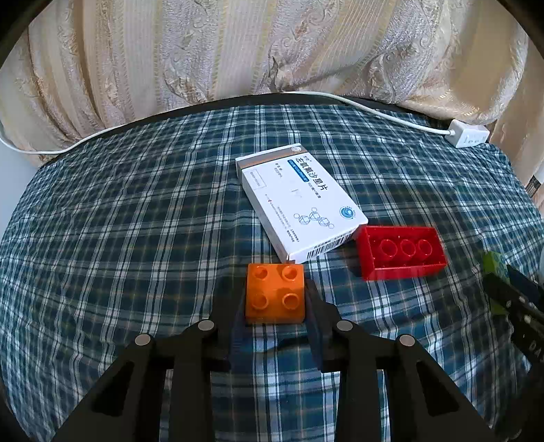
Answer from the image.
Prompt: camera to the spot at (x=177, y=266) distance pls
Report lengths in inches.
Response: 5.5 inches

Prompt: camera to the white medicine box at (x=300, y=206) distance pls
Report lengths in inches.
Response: 5.6 inches

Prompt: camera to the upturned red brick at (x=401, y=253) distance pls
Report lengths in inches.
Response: 4.6 inches

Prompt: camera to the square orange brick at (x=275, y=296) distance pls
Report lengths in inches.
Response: 4.2 inches

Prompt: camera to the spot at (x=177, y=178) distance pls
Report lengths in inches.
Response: 7.7 inches

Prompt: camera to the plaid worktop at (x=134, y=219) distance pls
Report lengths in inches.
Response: 6.5 inches

